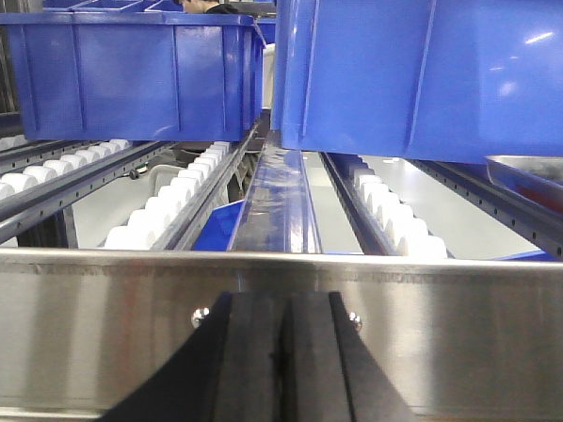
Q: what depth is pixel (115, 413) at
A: The camera is 69 mm from pixel (115, 413).
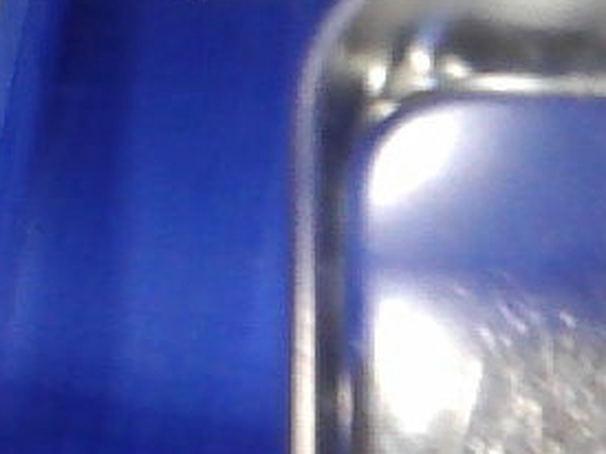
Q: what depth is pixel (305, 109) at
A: The camera is 170 mm from pixel (305, 109).
